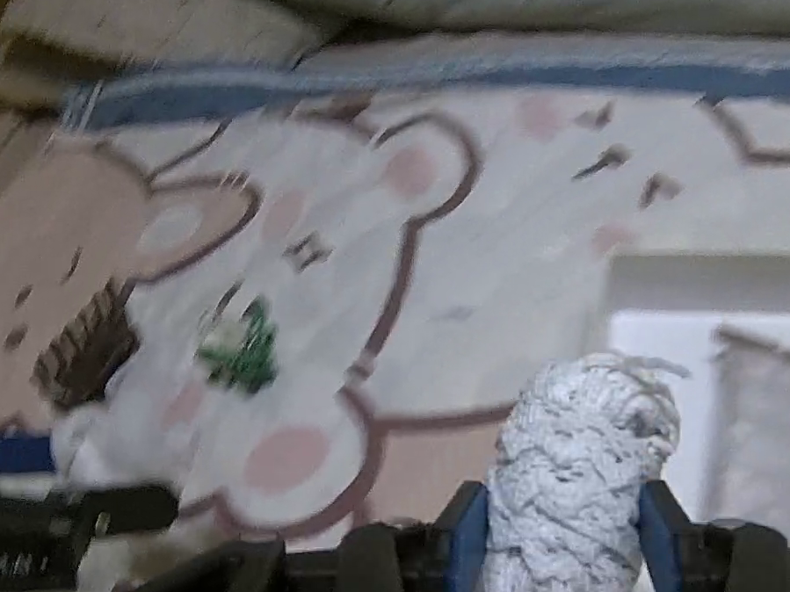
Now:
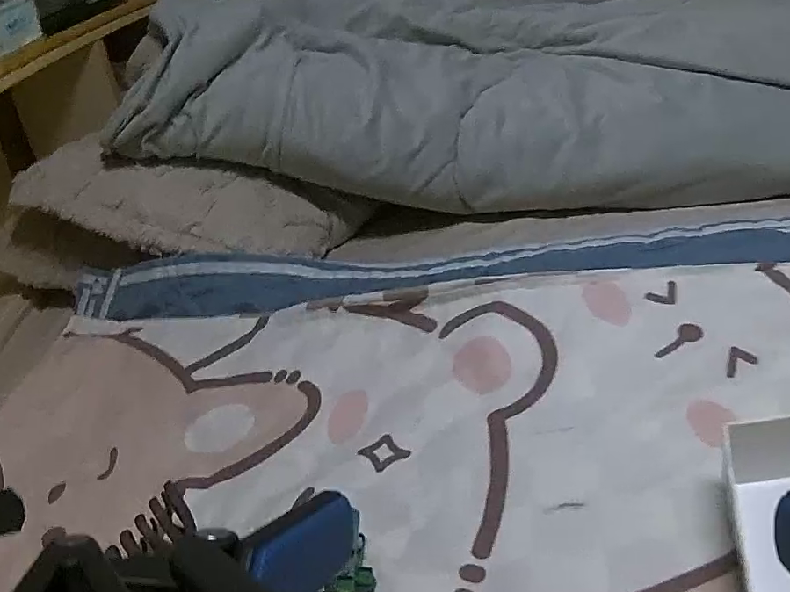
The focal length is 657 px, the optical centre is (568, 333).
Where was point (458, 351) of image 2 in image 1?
[391, 158]
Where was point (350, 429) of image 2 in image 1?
[282, 229]
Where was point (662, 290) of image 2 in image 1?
[598, 110]
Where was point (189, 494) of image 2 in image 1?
[135, 293]
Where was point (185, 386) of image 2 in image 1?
[146, 192]
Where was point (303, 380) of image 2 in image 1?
[249, 183]
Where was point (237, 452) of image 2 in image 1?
[182, 251]
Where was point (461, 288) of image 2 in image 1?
[404, 96]
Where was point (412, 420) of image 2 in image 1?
[338, 222]
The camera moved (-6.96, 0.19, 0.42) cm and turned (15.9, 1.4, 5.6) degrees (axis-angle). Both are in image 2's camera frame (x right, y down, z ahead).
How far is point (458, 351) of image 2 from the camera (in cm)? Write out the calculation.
Same point in image 1: (391, 158)
Lens distortion: too large to triangulate
Depth by eye ≈ 47.0 cm
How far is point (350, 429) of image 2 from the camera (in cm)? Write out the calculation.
Same point in image 1: (282, 229)
Lens distortion: too large to triangulate
Depth by eye ≈ 43.7 cm
